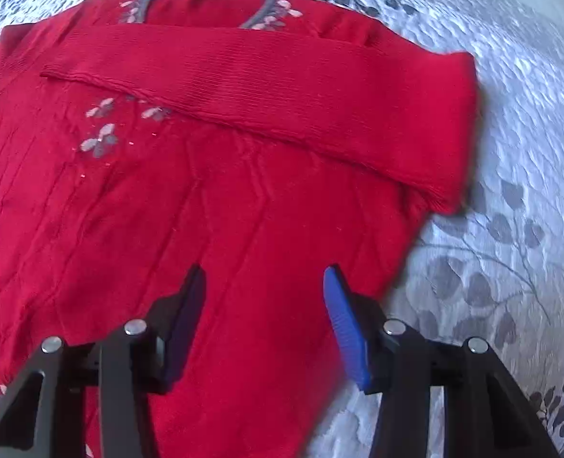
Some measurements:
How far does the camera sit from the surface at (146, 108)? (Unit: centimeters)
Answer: 20 cm
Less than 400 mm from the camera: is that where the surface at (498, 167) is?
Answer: Yes
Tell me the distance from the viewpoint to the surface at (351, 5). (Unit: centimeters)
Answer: 24 cm
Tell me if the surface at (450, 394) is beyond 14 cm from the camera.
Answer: No
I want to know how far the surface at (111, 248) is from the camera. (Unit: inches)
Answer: 6 in
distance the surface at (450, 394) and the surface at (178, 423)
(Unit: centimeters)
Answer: 14 cm
